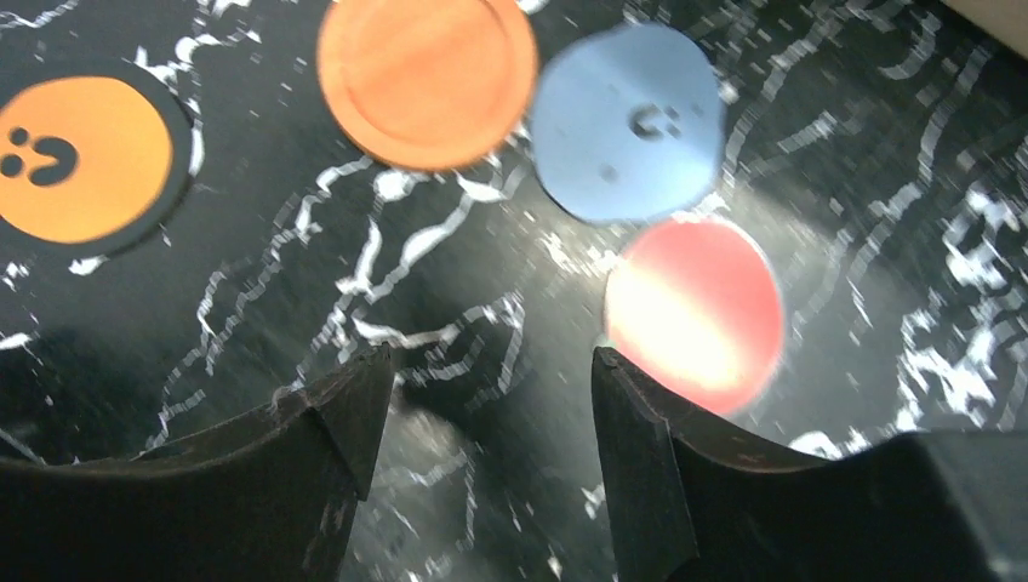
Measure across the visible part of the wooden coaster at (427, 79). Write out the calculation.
Actual size: about 8.8 cm
Edges: (320, 86), (534, 86)
Apparent size = 534 - 320 = 214 px
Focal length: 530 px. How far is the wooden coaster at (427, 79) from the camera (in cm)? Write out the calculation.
Depth = focal length * actual size / apparent size = 530 * 8.8 / 214 = 21.8 cm
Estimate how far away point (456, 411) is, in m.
0.224
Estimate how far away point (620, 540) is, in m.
0.112
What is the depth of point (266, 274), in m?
0.220
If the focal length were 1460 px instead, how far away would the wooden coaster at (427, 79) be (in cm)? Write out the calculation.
Depth = focal length * actual size / apparent size = 1460 * 8.8 / 214 = 60.0 cm
